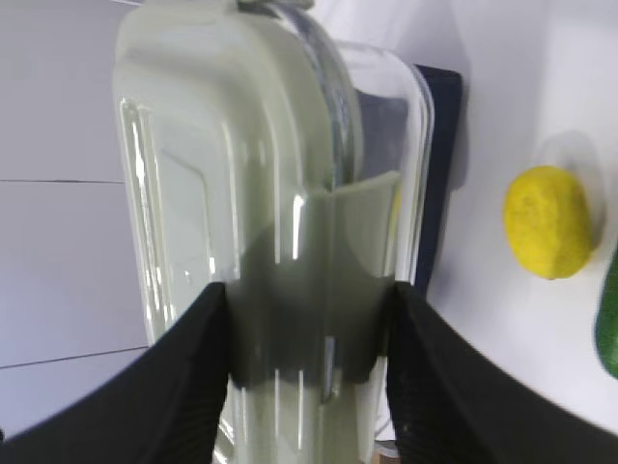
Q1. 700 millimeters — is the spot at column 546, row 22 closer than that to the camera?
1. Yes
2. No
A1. 1.

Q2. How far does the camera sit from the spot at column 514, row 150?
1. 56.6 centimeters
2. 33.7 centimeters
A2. 2.

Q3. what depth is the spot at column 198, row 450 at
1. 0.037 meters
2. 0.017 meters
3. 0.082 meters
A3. 3.

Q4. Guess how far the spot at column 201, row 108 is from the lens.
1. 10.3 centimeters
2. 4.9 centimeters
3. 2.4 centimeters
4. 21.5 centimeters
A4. 1.

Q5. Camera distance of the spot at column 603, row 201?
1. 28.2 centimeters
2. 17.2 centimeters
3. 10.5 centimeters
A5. 1.

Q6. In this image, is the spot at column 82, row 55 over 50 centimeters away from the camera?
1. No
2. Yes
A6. 2.

